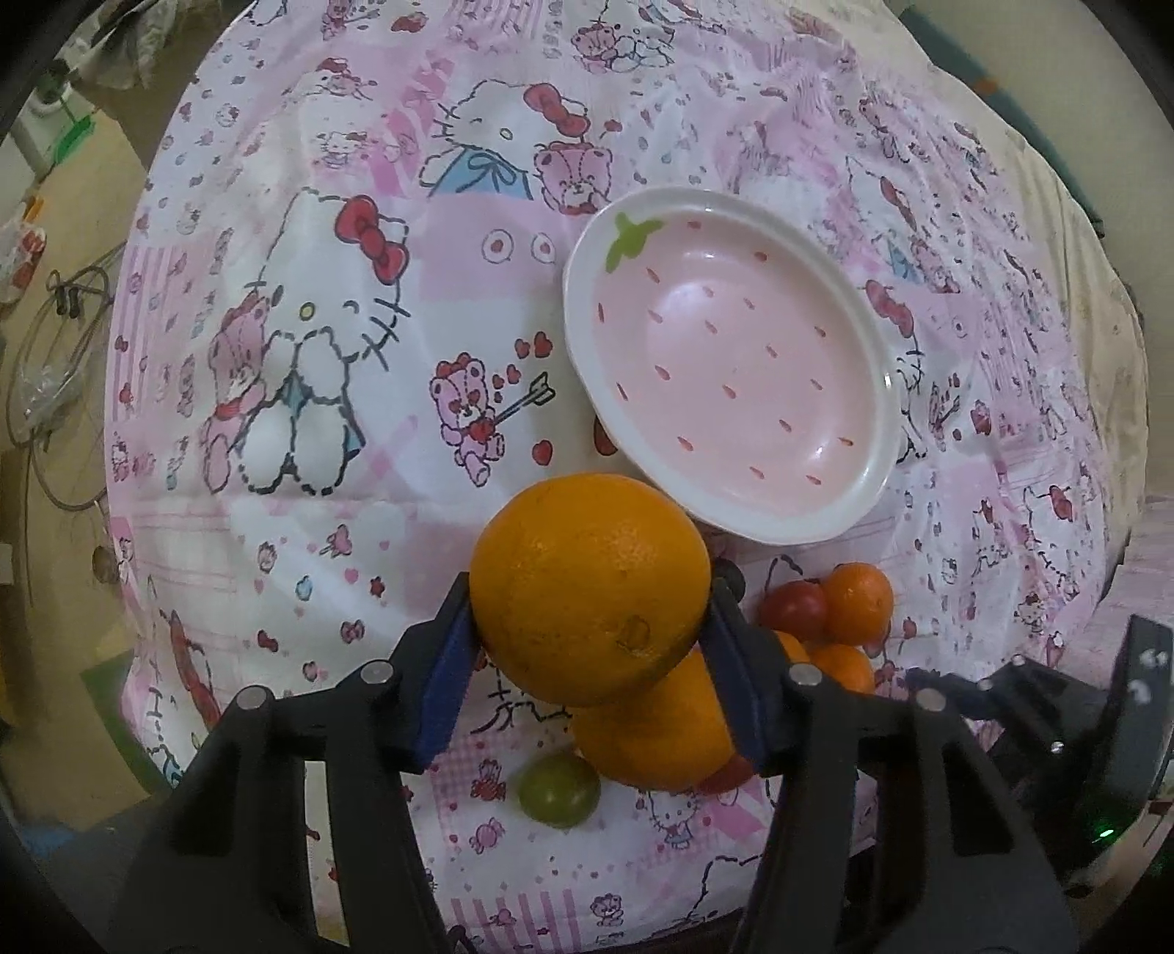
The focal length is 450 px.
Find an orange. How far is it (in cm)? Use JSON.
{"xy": [588, 574], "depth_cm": 9.0}
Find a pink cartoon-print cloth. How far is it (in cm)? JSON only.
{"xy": [340, 369], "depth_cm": 14.5}
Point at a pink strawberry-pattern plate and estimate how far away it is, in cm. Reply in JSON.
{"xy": [727, 356], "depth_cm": 22.3}
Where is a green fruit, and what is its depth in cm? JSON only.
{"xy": [556, 789], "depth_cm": 13.6}
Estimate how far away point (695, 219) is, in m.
0.22
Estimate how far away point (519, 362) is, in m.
0.18
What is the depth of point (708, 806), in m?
0.16
